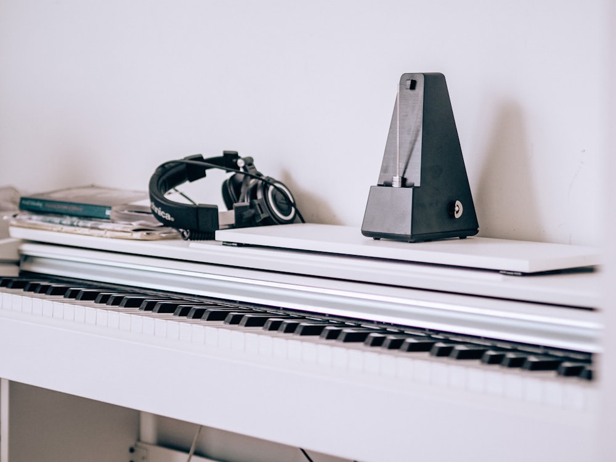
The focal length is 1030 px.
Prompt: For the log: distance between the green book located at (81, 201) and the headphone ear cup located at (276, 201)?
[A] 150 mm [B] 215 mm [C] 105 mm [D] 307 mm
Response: [D]

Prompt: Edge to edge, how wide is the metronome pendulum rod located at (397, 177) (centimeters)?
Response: 0.3 cm

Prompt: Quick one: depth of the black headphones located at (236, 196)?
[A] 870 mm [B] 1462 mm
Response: [B]

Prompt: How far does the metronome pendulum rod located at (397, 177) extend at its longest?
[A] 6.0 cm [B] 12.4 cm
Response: [B]

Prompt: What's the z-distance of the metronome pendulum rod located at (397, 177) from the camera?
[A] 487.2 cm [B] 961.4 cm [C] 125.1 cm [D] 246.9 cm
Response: [C]

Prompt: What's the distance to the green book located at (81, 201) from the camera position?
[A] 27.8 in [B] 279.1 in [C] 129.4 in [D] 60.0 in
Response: [D]

